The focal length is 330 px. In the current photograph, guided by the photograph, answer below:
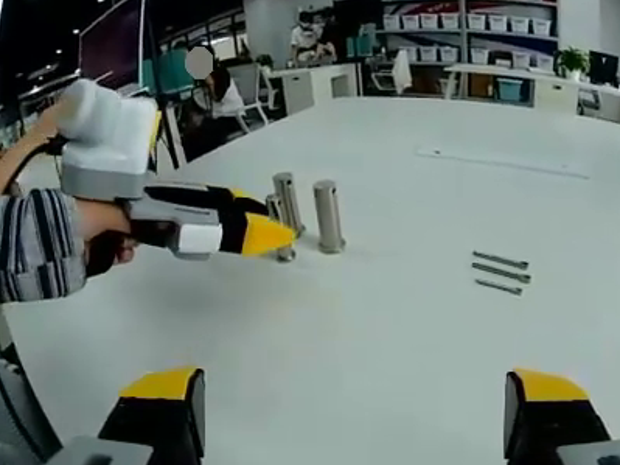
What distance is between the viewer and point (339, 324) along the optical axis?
22.4cm

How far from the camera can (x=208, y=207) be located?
262 millimetres

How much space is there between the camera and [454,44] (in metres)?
4.252

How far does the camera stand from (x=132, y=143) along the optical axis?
0.583 ft

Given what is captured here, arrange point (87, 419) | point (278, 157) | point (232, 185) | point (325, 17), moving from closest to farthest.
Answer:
point (87, 419), point (232, 185), point (278, 157), point (325, 17)

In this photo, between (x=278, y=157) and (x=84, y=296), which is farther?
(x=278, y=157)

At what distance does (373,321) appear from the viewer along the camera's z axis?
221 mm

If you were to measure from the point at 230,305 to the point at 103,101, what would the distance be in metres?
0.179

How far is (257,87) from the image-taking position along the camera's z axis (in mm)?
2553

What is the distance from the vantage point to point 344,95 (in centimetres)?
386.5

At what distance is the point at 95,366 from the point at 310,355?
0.572ft

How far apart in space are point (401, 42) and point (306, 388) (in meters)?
5.814

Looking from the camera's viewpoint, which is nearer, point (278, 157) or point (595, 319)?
point (595, 319)

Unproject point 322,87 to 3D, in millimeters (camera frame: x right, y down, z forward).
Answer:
(122, -1644, 3493)

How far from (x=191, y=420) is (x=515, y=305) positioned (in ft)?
0.740

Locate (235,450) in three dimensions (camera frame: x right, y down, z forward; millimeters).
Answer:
(-43, 119, 149)

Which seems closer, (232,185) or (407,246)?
(407,246)

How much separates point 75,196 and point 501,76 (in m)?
5.187

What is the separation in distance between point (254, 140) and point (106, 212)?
0.570m

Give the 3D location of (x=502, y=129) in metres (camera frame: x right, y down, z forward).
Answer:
(0.416, -0.225, 0.604)

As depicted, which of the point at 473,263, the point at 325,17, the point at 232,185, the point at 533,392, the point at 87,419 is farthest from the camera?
the point at 325,17

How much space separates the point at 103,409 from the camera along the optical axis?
17.1 cm

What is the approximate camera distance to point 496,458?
4.63 inches
